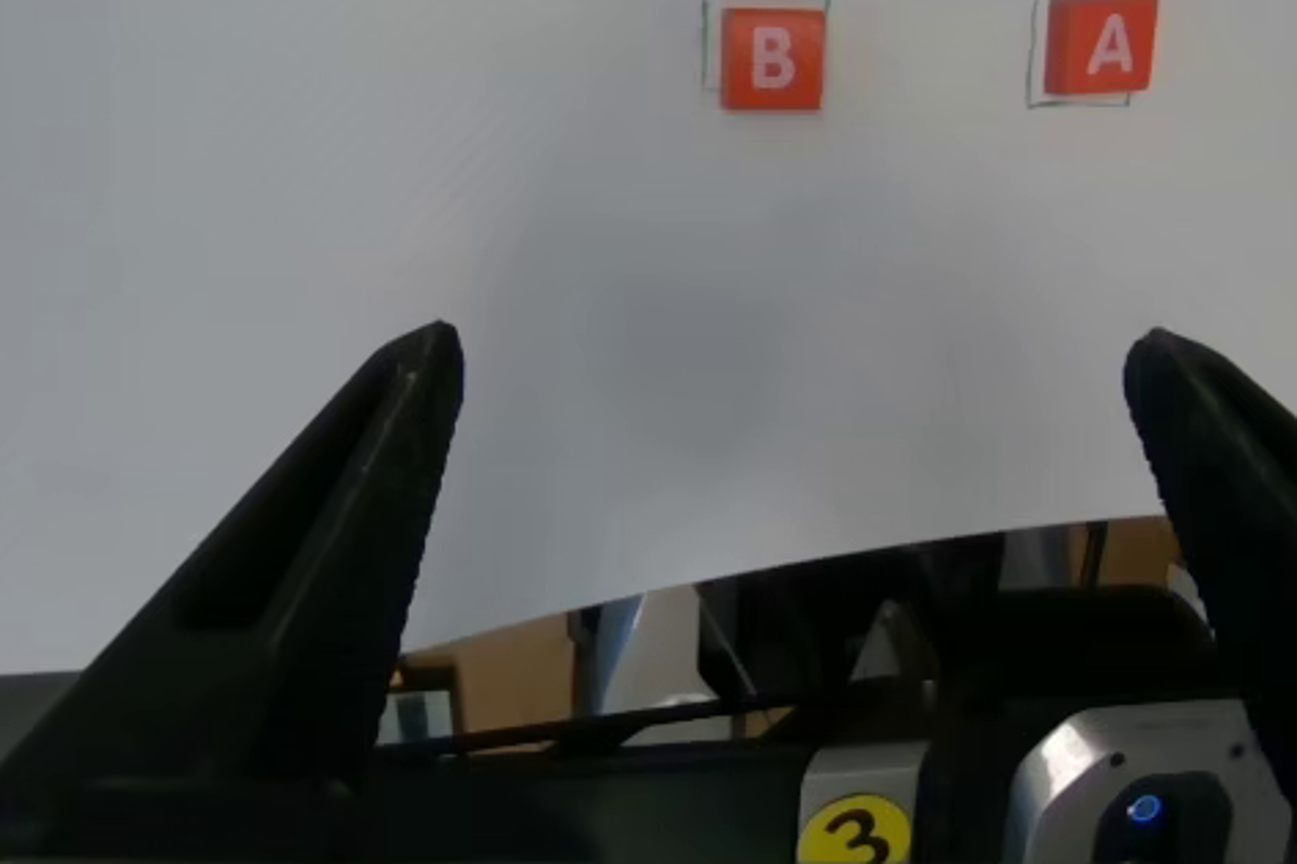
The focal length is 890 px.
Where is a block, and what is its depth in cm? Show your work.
Position in the image: (774, 37)
Edges: (722, 58), (821, 58)
Apparent size = 821 - 722 = 99 px
True size ~ 3.0 cm
Depth = focal length * true size / apparent size = 890 * 3.0 / 99 = 27.0 cm
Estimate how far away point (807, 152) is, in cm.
29.4
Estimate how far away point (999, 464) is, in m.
0.35
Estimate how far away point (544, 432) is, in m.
0.32
